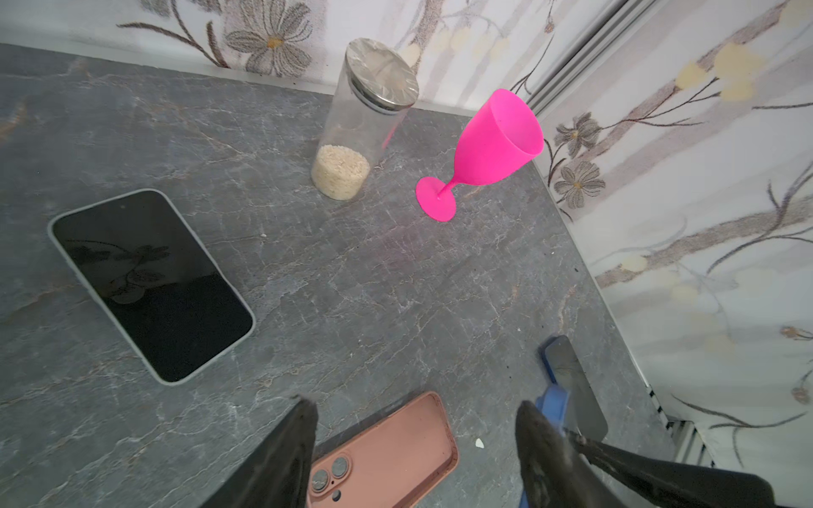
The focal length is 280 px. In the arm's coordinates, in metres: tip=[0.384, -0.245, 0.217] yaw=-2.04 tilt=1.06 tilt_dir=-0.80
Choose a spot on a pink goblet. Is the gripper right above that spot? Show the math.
Pink goblet: at (501, 142)
Spot straight below the gripper: (294, 417)
Offset right in the picture ~ 0.132 m
Offset up in the picture ~ 0.236 m
Picture right, in the arm's axes = (cos(yaw), sin(yaw)) = (cos(-2.04), sin(-2.04)) = (-0.452, -0.892)
Picture up, in the arm's axes = (-sin(yaw), cos(yaw)) = (0.892, -0.452)
Move = offset right * picture right + offset up * picture up = 0.132 * (-0.452, -0.892) + 0.236 * (0.892, -0.452) = (0.151, -0.224) m
New position = tip + move = (0.384, -0.245) + (0.151, -0.224) = (0.535, -0.469) m
Distance to move = sqrt(0.151**2 + (-0.224)**2) = 0.270 m
Lined up (within 0.02 m)? 0.270 >= 0.02, so no
